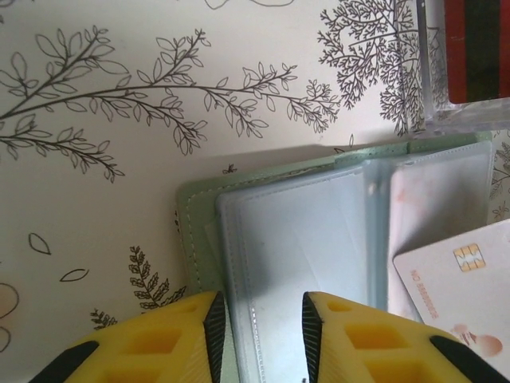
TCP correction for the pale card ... 82 mm right, then 31 mm down
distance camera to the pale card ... 131 mm
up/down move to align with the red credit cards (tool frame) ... 70 mm up
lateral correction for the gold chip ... 82 mm right
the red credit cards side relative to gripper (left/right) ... right
